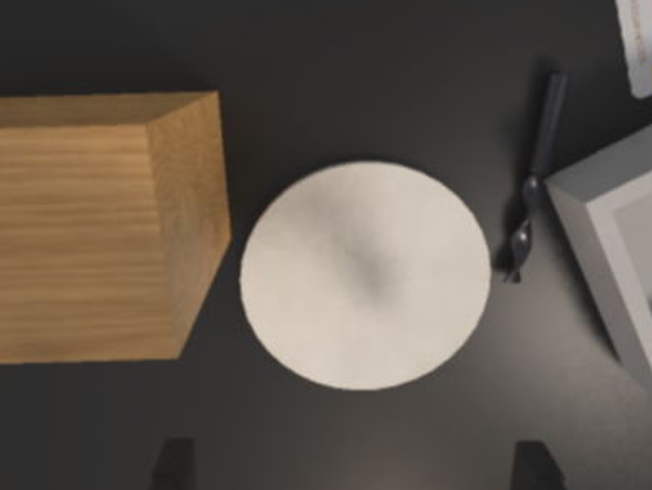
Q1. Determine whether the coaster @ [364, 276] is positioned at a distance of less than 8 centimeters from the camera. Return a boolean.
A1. false

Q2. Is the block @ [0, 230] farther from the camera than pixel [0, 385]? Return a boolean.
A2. false

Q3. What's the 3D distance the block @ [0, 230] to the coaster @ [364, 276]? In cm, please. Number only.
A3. 12.3

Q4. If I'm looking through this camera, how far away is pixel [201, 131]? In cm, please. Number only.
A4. 14.7

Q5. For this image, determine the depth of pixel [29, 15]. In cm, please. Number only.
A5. 16.1

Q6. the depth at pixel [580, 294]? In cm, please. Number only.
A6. 20.4

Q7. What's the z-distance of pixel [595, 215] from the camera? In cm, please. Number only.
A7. 15.9

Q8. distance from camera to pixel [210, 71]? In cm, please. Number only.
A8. 16.9

